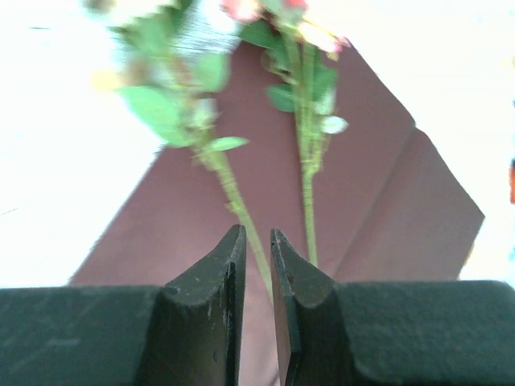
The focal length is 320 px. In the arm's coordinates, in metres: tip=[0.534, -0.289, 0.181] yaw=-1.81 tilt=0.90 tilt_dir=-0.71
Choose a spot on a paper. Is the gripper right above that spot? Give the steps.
Paper: at (378, 185)
Where the gripper would land: (171, 199)
Gap right in the picture ≈ 0.273 m
Gap up in the picture ≈ 0.004 m
Picture right, in the arm's axes = (cos(yaw), sin(yaw)) = (cos(-1.81), sin(-1.81)) = (-0.237, -0.972)
Picture up, in the arm's axes = (-sin(yaw), cos(yaw)) = (0.972, -0.237)
Move = gap right · picture right + gap up · picture up = 0.273 · (-0.237, -0.972) + 0.004 · (0.972, -0.237) = (-0.061, -0.266) m
New position = tip + move = (0.534, -0.289) + (-0.061, -0.266) = (0.473, -0.555) m
Distance to move = √((-0.061)² + (-0.266)²) = 0.273 m
Lined up (within 0.02 m)? 0.273 ≥ 0.02, so no
